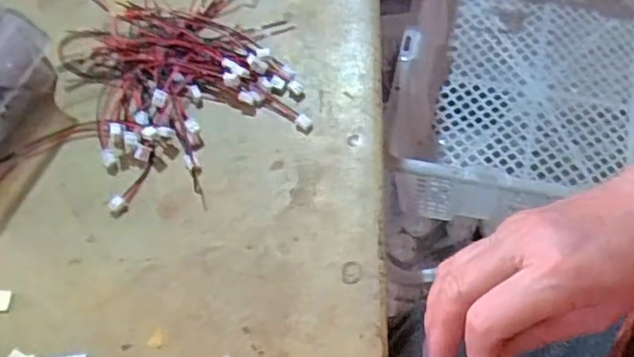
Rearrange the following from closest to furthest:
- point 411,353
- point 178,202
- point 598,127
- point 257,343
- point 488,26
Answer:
point 257,343 → point 178,202 → point 411,353 → point 598,127 → point 488,26

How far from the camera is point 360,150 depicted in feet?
1.189

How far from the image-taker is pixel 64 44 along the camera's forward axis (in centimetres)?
41.6

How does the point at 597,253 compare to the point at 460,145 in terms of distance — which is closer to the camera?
the point at 597,253

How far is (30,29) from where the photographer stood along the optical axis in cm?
36.9

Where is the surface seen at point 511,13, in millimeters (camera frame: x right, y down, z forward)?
(287, -242, 900)

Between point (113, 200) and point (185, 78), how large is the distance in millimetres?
85

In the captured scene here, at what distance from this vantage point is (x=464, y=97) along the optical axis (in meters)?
0.850

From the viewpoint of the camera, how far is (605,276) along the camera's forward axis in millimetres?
253

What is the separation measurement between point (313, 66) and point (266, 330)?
16.5 cm

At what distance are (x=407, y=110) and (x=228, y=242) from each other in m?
0.533

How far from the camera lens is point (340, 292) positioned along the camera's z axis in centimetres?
32.3

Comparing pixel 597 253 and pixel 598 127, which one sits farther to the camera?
pixel 598 127

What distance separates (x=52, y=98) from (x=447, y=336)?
0.896 feet

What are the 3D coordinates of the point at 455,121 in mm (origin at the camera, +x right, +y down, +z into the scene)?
(191, -78, 837)

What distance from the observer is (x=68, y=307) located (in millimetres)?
340

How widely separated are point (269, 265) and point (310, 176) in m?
0.057

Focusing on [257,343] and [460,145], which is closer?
[257,343]

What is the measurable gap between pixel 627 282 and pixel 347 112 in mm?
187

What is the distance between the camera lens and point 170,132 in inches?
14.60

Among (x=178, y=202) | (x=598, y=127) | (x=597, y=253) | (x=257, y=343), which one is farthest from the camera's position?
(x=598, y=127)

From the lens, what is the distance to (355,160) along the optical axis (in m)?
0.359

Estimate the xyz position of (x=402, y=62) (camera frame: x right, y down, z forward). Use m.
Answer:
(0.098, -0.129, 0.699)
